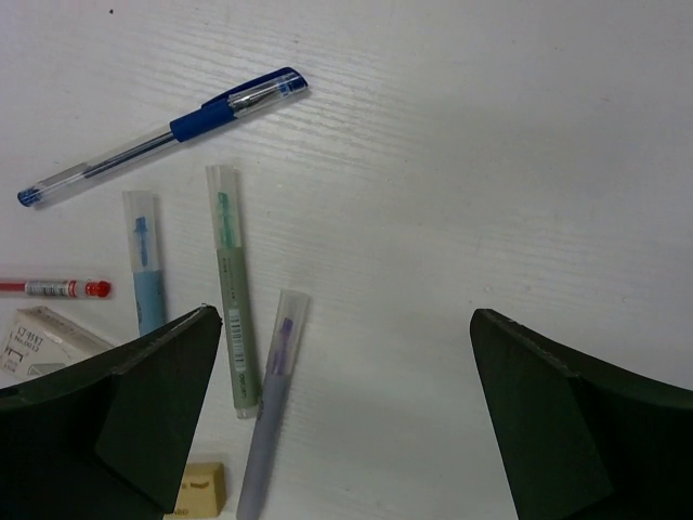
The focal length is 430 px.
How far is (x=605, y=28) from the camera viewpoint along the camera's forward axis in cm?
18.6

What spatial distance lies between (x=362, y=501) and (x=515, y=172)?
171 mm

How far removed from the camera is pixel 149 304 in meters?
0.200

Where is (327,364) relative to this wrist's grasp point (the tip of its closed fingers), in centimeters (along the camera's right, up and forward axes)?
(-0.7, -3.0, 5.4)

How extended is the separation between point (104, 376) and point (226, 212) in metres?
0.123

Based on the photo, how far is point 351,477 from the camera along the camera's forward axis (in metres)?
0.205

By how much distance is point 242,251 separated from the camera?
20.0cm

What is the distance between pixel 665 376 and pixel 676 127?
0.112 meters

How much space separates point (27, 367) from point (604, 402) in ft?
0.762

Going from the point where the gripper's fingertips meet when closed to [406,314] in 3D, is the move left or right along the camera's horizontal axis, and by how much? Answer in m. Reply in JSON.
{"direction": "right", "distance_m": 0.030}

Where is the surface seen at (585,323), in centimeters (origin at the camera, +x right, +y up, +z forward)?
(11.1, -3.0, 19.3)

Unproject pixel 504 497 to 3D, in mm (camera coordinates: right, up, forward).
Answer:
(77, -114, 200)

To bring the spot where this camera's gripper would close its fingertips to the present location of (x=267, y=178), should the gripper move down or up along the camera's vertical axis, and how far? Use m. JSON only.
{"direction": "up", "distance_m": 0.058}

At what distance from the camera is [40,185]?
0.205 m

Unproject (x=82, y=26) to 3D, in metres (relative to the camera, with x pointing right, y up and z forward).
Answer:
(-0.125, 0.111, 0.202)

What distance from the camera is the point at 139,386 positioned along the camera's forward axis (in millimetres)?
94

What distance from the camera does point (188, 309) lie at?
206 mm

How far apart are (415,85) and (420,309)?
0.336 feet

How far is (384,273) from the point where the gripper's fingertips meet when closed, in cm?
5.5

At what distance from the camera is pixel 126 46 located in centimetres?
20.1

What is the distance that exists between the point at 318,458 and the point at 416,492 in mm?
49

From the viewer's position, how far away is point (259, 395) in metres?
0.205
